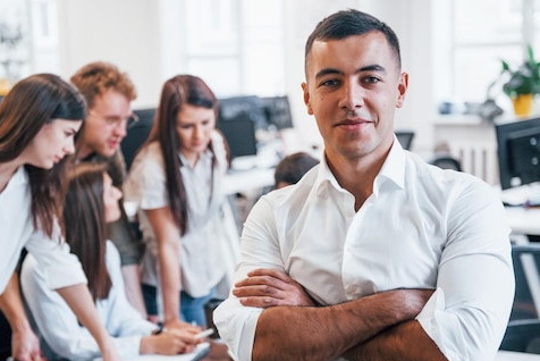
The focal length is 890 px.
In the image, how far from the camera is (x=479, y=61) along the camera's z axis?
7.71 meters

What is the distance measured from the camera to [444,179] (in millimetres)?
1514

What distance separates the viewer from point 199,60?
29.7 ft

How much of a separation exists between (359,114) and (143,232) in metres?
2.10

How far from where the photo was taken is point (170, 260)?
3.23 metres

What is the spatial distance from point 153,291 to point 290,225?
6.34 feet

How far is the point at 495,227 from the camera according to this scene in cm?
148

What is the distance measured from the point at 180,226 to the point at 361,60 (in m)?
1.98

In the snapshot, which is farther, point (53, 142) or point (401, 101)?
point (53, 142)

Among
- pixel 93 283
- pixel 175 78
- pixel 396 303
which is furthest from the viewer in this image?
pixel 175 78

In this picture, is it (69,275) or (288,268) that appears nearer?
(288,268)

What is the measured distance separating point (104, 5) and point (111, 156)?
5.81 m

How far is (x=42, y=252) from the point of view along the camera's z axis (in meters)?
2.48

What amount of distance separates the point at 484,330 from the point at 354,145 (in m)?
0.36

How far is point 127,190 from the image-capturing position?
338cm

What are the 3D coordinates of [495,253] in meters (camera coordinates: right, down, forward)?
(0.37, 0.12, 1.45)

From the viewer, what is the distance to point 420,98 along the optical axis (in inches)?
302

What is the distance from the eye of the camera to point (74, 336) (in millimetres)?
2562

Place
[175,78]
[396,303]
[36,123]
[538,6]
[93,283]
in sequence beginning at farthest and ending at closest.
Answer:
[538,6] → [175,78] → [93,283] → [36,123] → [396,303]

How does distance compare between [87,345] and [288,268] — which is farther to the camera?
[87,345]

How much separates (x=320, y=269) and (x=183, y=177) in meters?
1.89

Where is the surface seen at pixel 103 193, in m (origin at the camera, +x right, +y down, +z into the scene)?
(-0.56, 0.04, 2.96)

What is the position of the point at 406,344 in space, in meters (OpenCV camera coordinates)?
(0.22, 0.26, 1.42)
